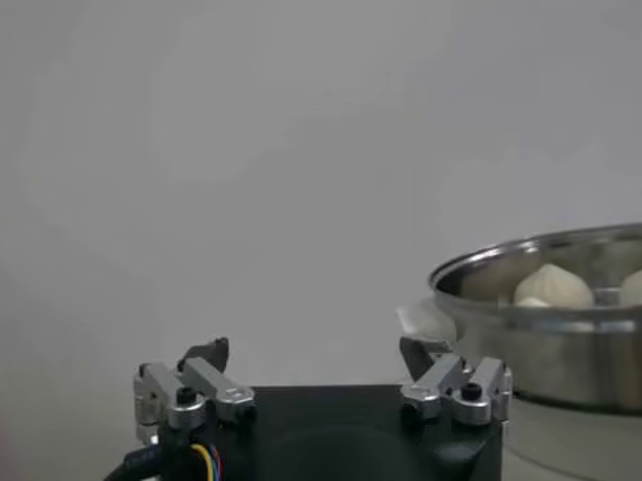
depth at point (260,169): 67.7 centimetres
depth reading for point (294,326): 70.0 centimetres
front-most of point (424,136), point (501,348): point (501,348)
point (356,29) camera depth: 66.2 centimetres
